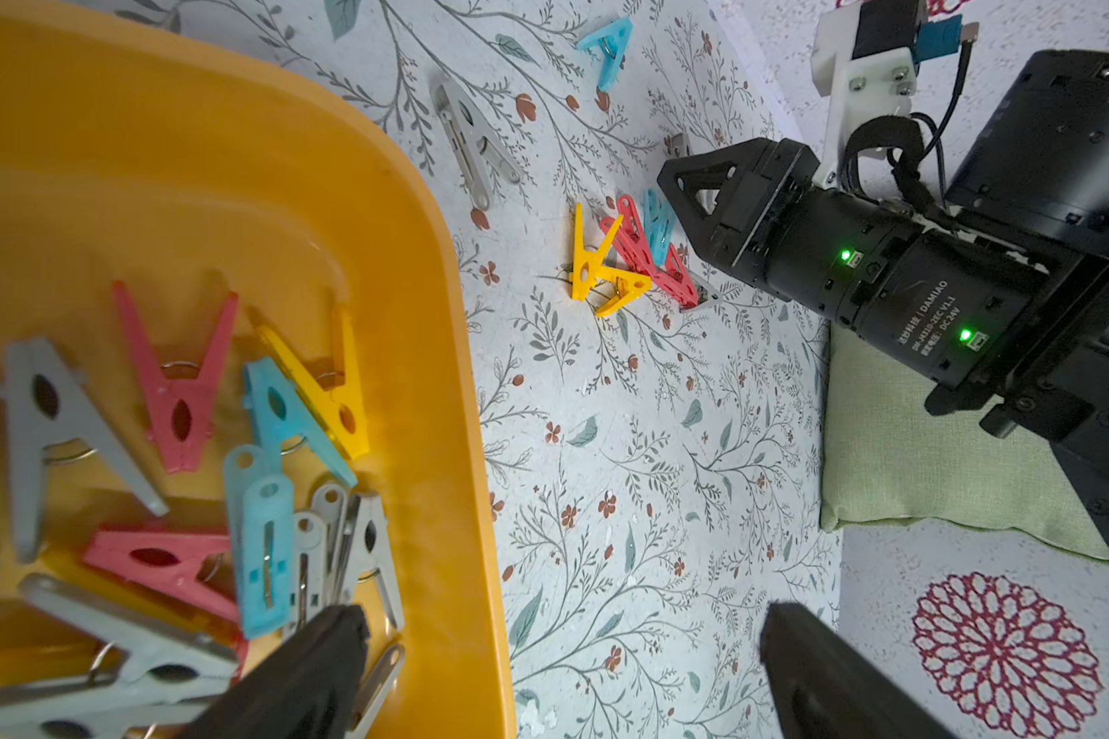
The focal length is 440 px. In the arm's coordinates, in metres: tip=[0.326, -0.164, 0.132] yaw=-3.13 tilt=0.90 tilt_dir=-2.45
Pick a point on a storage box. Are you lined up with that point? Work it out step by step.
Storage box: at (453, 395)
Going straight down, the gripper lands at: (373, 522)
Gap right in the picture ≈ 0.009 m
Gap up in the picture ≈ 0.047 m
Picture right, in the arm's axes = (cos(yaw), sin(yaw)) = (cos(-3.13), sin(-3.13)) = (-1.000, -0.012)
Picture up, in the arm's axes = (-sin(yaw), cos(yaw)) = (0.012, -1.000)
Move = gap right × picture right + gap up × picture up = 0.009 × (-1.000, -0.012) + 0.047 × (0.012, -1.000) = (-0.008, -0.047) m
Goal = tip + move = (0.326, -0.164) + (-0.008, -0.047) = (0.318, -0.211) m
Length of the move = √((-0.008)² + (-0.047)²) = 0.048 m
Lined up (within 0.02 m)? 0.048 ≥ 0.02, so no
